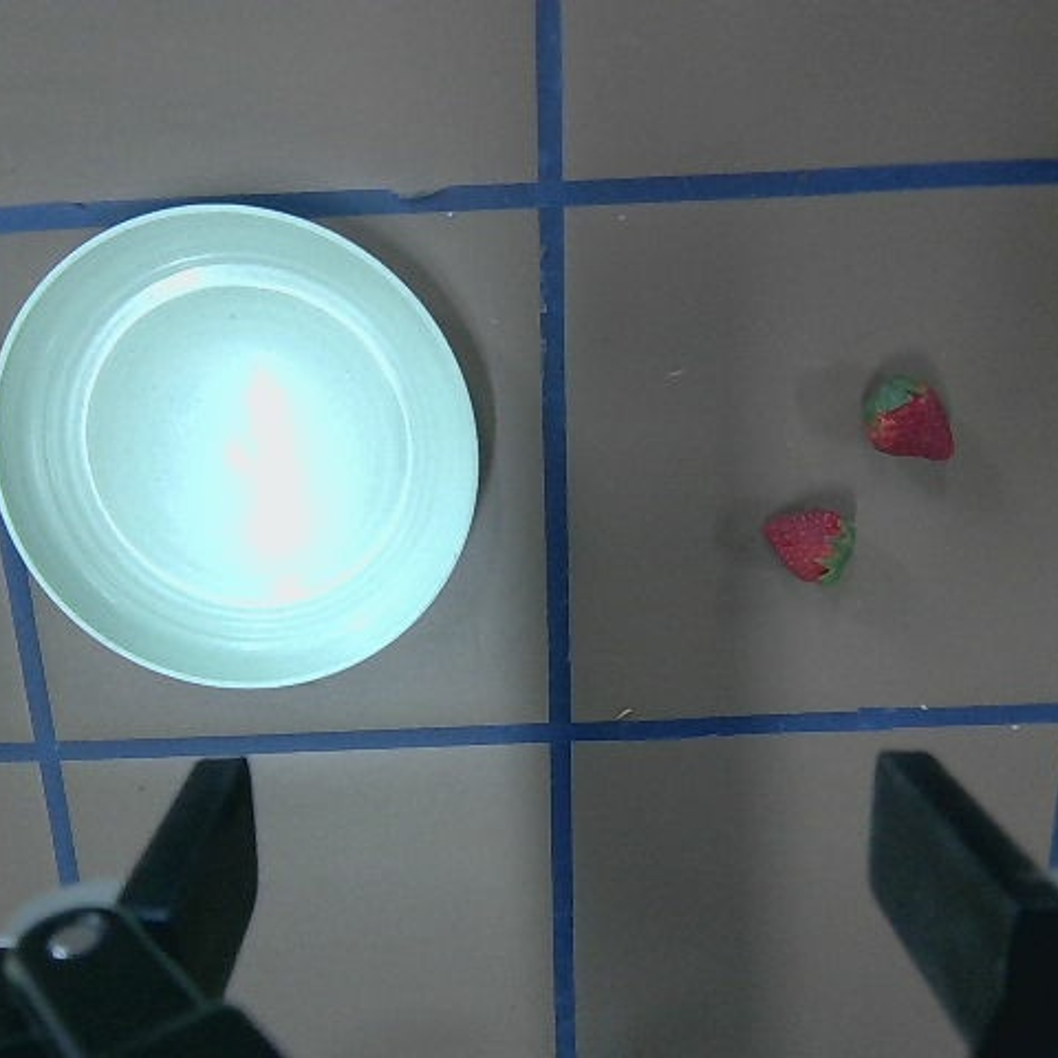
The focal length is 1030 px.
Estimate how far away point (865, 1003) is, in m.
0.52
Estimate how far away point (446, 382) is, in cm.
41.4
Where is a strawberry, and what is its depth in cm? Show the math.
Position in the image: (907, 424)
Opposite edges: (910, 380), (910, 455)
Apparent size = 455 - 380 = 75 px
Actual size ≈ 3.0 cm
Distance = focal length * actual size / apparent size = 1030 * 3.0 / 75 = 41.2 cm
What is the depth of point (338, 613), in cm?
44.7
